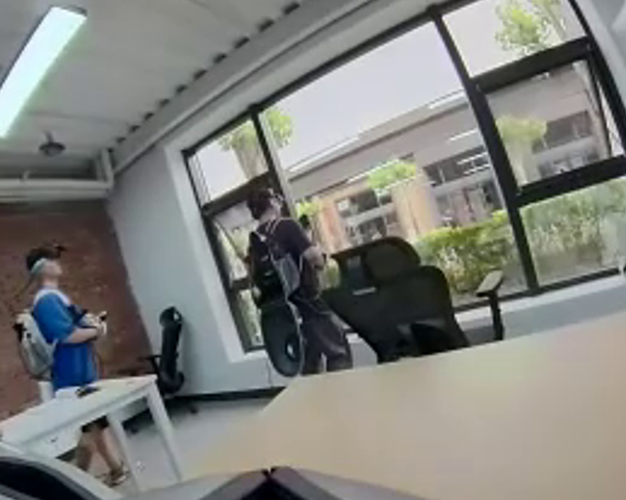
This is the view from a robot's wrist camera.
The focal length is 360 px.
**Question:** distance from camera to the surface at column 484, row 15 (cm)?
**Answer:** roughly 230 cm

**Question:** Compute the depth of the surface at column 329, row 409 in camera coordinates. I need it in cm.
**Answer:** roughly 65 cm

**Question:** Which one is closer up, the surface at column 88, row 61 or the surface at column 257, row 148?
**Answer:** the surface at column 88, row 61

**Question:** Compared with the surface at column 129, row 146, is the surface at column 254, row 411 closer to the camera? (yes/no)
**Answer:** yes

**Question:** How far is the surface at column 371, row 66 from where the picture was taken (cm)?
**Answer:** roughly 270 cm

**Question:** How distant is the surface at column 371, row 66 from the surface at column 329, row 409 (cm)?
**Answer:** roughly 270 cm

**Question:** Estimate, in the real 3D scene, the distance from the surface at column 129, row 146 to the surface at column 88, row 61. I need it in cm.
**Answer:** roughly 129 cm

